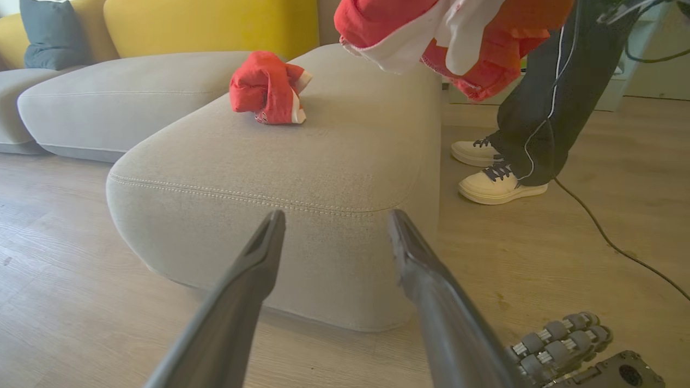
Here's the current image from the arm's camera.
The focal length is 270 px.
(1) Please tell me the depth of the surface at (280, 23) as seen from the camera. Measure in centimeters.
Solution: Depth: 100.2 cm.
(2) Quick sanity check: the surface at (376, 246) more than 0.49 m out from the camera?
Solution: No.
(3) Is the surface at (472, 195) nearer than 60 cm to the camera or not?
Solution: No.
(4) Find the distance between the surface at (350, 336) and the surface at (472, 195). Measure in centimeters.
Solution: Estimated: 55.5 cm.
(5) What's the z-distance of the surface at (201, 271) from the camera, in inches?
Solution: Estimated at 18.1 in.
